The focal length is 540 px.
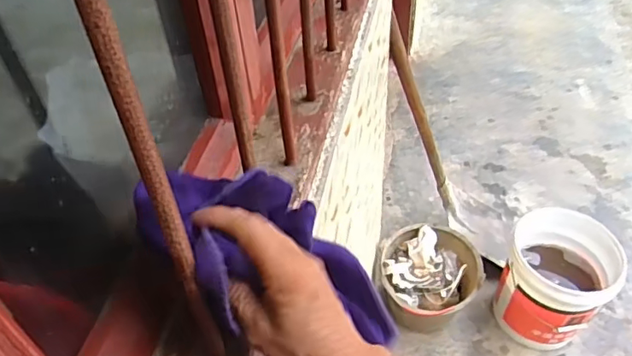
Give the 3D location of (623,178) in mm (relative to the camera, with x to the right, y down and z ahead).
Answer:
(1310, 2, 2291)

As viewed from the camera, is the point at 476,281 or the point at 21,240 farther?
the point at 476,281

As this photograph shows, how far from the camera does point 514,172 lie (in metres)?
2.25

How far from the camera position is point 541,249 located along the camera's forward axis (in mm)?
1736

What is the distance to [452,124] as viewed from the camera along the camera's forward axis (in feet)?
8.05

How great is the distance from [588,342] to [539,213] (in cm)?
42.5

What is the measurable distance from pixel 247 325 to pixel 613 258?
1.49 metres

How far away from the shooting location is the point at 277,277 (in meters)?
0.35

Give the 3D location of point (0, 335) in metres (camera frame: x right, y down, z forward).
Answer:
(-0.090, 0.045, 0.153)

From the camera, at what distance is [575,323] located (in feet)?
4.92

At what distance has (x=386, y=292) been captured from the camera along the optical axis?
1.58 metres

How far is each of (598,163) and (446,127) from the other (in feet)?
2.15

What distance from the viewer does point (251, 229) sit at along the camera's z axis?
1.154 feet

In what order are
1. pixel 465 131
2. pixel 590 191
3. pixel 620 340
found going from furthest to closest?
pixel 465 131, pixel 590 191, pixel 620 340

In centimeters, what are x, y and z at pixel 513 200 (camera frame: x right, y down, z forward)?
(78.7, 9.0, 214.3)

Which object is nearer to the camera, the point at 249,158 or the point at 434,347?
the point at 249,158

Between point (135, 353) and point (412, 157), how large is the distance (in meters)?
2.02

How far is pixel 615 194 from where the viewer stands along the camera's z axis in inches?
86.57

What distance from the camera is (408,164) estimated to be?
2278 mm

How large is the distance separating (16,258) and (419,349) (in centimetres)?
124.3

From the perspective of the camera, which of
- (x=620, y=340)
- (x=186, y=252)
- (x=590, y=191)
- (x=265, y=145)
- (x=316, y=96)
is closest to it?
(x=186, y=252)

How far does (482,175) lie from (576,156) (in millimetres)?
482
